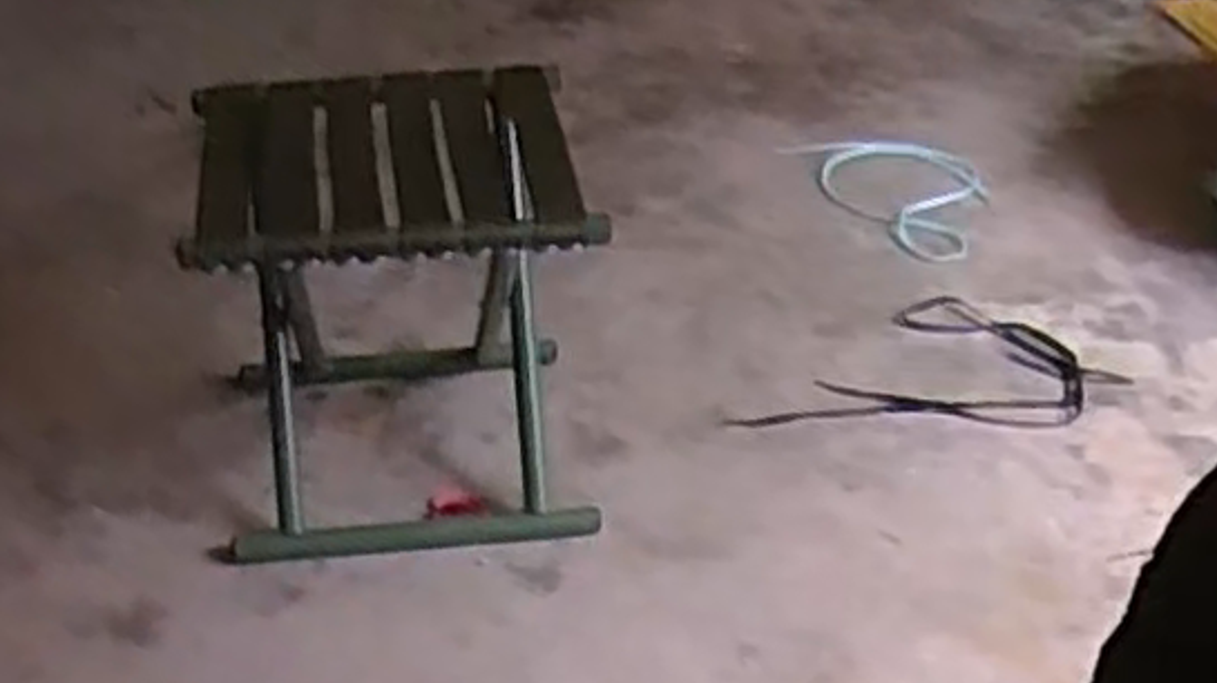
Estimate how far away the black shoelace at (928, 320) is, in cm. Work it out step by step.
Edges: (728, 419), (1079, 417)
Physical size ~ 32.5 cm
Apparent size = sqrt((1079 - 728)**2 + (419 - 417)**2) = 351 px
Focal length ~ 1450 px
Depth = focal length * physical size / apparent size = 1450 * 32.5 / 351 = 134.3 cm
